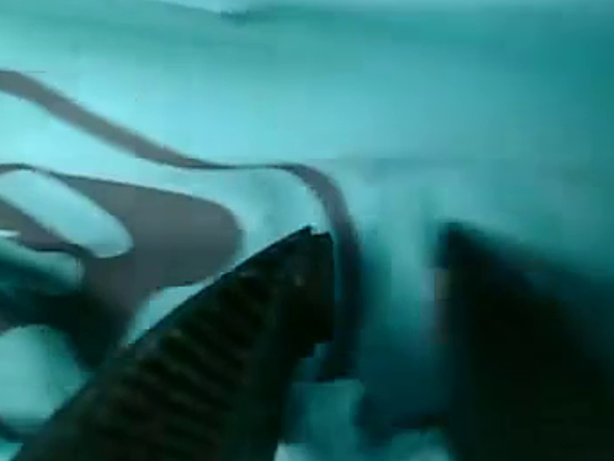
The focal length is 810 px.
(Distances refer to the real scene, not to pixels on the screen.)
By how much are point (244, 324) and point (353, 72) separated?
1.55 inches

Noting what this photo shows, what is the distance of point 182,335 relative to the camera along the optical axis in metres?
0.107

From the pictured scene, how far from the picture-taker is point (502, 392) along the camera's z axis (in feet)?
0.311

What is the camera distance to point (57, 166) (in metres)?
0.132

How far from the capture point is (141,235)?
0.452ft

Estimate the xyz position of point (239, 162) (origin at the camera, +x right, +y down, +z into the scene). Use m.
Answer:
(-0.011, -0.011, 0.128)

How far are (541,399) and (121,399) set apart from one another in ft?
0.157

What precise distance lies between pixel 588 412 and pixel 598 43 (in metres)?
0.050

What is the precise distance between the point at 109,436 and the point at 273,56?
0.186 feet

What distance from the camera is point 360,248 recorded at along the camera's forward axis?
13.4 centimetres

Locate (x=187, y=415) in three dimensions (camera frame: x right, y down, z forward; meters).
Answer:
(-0.013, 0.021, 0.096)

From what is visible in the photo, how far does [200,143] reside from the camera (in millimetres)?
127

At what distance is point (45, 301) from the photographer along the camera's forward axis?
0.145 m

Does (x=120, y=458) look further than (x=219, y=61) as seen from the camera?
No

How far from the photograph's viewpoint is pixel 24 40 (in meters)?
0.122

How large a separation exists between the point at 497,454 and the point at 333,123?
2.22 inches

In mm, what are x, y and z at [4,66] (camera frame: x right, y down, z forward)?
(-45, -25, 125)

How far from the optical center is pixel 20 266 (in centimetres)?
14.2

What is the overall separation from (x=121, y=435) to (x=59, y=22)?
0.202 feet

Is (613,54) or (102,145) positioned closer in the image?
(613,54)

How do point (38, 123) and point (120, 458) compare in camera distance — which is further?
point (38, 123)
